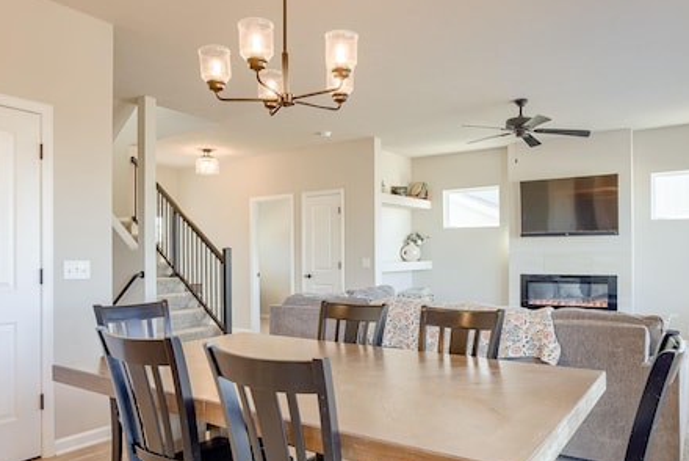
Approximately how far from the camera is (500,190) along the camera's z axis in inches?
299

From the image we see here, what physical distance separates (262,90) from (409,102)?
2.83 metres

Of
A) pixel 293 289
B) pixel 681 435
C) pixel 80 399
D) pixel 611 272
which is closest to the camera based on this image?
pixel 681 435

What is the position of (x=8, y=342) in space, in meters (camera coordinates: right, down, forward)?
(-1.97, 0.66, 3.07)

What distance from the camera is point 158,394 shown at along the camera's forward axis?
1.56m

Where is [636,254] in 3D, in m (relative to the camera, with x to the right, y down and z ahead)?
(3.73, 0.32, 6.55)

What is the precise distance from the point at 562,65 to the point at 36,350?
14.3 ft

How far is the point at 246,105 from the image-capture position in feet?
18.1

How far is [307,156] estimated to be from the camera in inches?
297

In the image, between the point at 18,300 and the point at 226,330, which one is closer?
the point at 18,300

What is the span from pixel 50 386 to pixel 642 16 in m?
4.47

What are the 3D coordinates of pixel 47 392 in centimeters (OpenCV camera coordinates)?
(-183, 101, 321)

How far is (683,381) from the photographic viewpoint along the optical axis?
2.89 metres

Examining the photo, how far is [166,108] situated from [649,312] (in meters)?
6.22

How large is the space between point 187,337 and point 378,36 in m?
3.34

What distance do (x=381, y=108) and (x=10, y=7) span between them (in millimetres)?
3349

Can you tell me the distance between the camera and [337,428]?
123cm

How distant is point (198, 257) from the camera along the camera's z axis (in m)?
6.74

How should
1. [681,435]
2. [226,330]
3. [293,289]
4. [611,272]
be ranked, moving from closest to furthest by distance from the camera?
[681,435] → [226,330] → [611,272] → [293,289]

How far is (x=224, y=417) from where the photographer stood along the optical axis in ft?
4.67

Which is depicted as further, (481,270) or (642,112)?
(481,270)

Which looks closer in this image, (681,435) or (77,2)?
(681,435)

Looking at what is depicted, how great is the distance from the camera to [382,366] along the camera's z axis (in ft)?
6.69
